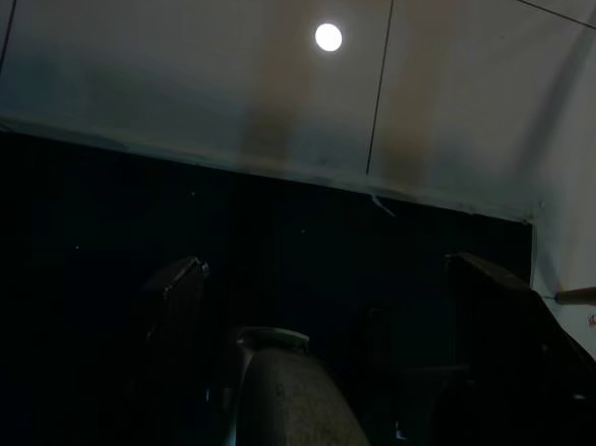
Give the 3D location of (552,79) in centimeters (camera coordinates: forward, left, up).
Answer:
(82.7, -51.0, 28.7)

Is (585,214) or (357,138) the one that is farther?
(585,214)

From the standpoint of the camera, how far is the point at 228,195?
26.16 inches

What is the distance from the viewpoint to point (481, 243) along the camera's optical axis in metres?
0.784

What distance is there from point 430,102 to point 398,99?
0.215ft

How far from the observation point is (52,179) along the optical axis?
60.1 cm

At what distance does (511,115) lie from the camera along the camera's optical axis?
31.58 inches

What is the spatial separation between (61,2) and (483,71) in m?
0.725

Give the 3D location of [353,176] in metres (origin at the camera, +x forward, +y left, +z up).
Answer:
(0.717, -0.096, 0.080)

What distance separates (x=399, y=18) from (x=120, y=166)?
1.770ft

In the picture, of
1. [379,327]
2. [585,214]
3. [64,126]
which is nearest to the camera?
[64,126]

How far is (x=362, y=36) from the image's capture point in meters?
0.726

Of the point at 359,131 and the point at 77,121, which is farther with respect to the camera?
the point at 359,131

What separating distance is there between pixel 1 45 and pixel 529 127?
908 mm

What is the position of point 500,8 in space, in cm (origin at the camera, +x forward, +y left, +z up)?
(79.2, -39.0, 41.3)

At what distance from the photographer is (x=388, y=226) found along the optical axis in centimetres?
73.3

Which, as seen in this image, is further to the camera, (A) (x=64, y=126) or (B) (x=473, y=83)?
(B) (x=473, y=83)

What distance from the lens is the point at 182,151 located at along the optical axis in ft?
2.120

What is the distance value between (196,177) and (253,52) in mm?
226

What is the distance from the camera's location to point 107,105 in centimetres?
62.1

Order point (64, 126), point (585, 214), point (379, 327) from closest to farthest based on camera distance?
point (64, 126) → point (379, 327) → point (585, 214)

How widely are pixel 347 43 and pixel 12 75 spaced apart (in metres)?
0.521

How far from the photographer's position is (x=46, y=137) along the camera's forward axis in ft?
1.968
